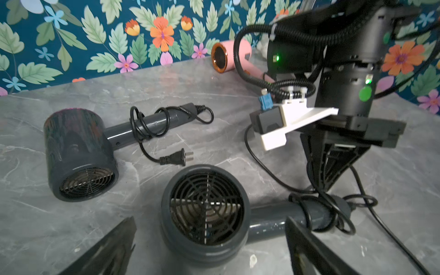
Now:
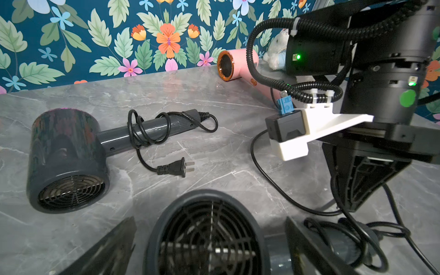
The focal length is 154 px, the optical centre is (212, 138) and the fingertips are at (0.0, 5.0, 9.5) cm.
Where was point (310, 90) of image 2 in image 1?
[287, 87]
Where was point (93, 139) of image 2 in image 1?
[100, 135]
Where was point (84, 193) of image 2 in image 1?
[97, 183]
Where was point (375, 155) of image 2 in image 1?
[341, 142]
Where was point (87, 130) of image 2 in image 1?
[93, 127]
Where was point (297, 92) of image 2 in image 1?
[276, 90]
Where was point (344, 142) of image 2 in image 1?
[316, 132]
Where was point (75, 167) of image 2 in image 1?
[87, 161]
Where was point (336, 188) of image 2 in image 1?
[311, 172]
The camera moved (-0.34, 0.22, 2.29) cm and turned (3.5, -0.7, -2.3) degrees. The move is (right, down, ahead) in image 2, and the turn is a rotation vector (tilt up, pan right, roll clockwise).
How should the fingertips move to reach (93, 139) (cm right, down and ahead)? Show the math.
Match in image 1: (100, 135)
Lens distortion: small
Without the rotation = (100, 135) rotated by (-3.5, 0.7, 2.3) degrees = (103, 140)
Parallax in x = 103 - 93 = 10 px
Pixels from centre = 103 - 212 = -109 px
Depth = (focal length · move right - pixels from centre · move ahead) / parallax = (154 · (-0.34) - (-109) · 2.29) / 10 = (-52.36 - (-249.61)) / 10 = 197.25 / 10 = 19.7 cm
Right of the camera = (x - centre x) · depth / focal length = (93 - 212) · 19.7 / 154 = -15.2 cm
Down from the camera = (y - centre y) · depth / focal length = (139 - 138) · 19.7 / 154 = 0.1 cm
From the fingertips = (right, down, depth) - fingertips = (-15.2, 0.1, 19.7) - (0.0, 5.0, 9.5) = (-15.2, -4.9, 10.2) cm
Between the fingers? no
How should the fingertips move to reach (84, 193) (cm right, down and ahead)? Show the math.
Match in image 1: (97, 183)
Lens distortion: small
Without the rotation = (97, 183) rotated by (-3.5, 0.7, 2.3) degrees = (96, 188)
Parallax in x = 96 - 84 = 12 px
Pixels from centre = 96 - 212 = -116 px
Depth = (focal length · move right - pixels from centre · move ahead) / parallax = (154 · (-0.34) - (-116) · 2.29) / 12 = (-52.36 - (-265.64)) / 12 = 213.28 / 12 = 17.8 cm
Right of the camera ≈ -14.8 cm
Down from the camera ≈ 6.0 cm
From the fingertips = (right, down, depth) - fingertips = (-14.8, 6.0, 17.8) - (0.0, 5.0, 9.5) = (-14.8, 1.0, 8.3) cm
Between the fingers? no
